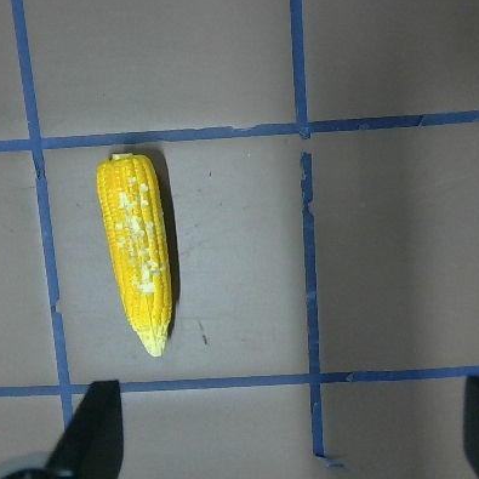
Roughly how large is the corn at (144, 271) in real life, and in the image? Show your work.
Actual span: about 18.5 cm
Edges: (120, 154), (161, 355)
Apparent span = sqrt((161 - 120)^2 + (355 - 154)^2) = 205 px
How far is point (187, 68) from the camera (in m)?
0.484
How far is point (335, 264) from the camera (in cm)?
51.6
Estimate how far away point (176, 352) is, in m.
0.536
